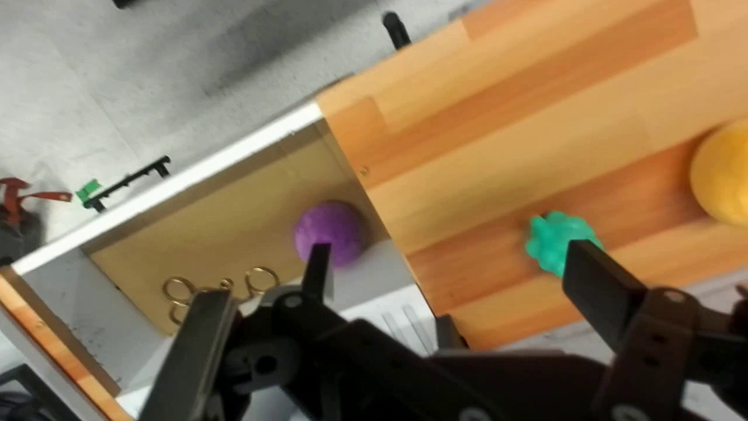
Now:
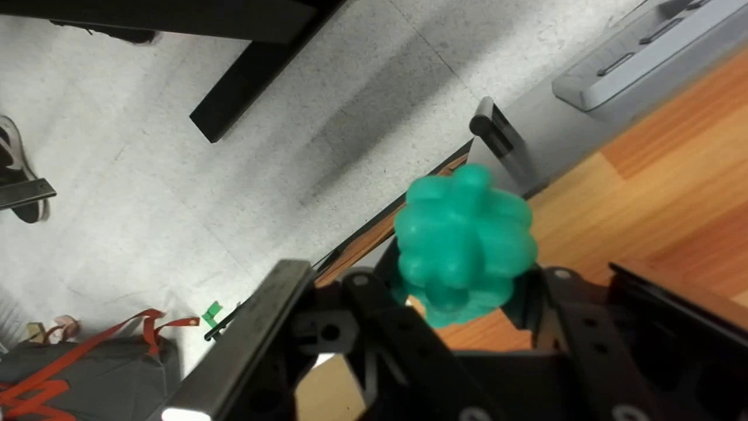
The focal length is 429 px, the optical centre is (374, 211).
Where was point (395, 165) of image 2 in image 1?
[305, 74]
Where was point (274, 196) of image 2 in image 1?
[178, 80]
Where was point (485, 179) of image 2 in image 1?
moved
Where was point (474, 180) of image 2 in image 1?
moved
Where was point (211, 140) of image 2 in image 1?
[118, 6]
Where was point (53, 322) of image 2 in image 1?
out of view
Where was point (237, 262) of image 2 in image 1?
[126, 142]
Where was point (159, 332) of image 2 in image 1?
[21, 202]
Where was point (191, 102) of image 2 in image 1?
out of view
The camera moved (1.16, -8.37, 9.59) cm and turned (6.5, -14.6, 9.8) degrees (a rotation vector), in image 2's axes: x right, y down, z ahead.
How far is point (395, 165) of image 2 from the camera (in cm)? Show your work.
Match in image 1: (305, 74)
Lens distortion: small
Corrected for the turn = (305, 74) rotated by (-6.5, 14.6, -9.8) degrees = (398, 131)
Disparity in y = 131 − 165 = -34 px
Pixels from centre = 131 − 211 = -80 px
Depth = (focal length × move down − pixels from centre × move ahead) / disparity = (429 × (-8.37) − (-80) × 9.59) / (-34) = (-3590.73 − (-767.2)) / (-34) = -2823.53 / (-34) = 83.0 cm
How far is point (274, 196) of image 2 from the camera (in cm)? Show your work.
Match in image 1: (178, 80)
Lens distortion: small
Corrected for the turn = (178, 80) rotated by (-6.5, 14.6, -9.8) degrees = (288, 162)
Disparity in y = 162 − 196 = -34 px
Pixels from centre = 162 − 211 = -49 px
Depth = (focal length × move down − pixels from centre × move ahead) / disparity = (429 × (-8.37) − (-49) × 9.59) / (-34) = (-3590.73 − (-469.91)) / (-34) = -3120.82 / (-34) = 91.8 cm
